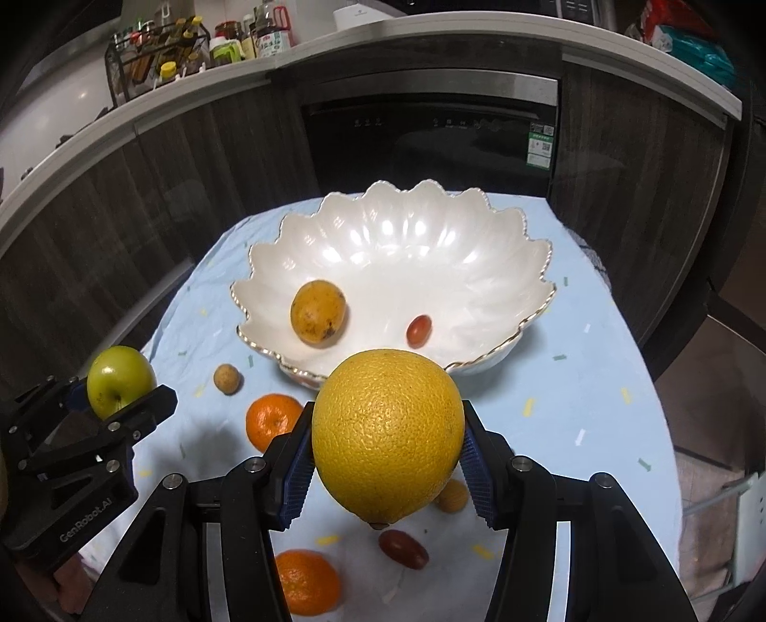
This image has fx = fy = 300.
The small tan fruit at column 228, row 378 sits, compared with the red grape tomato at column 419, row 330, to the left in the photo.
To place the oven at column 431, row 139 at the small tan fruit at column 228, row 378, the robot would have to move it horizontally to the left in the image.
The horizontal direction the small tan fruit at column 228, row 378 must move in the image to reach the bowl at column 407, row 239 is right.
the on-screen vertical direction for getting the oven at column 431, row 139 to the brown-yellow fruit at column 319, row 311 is down
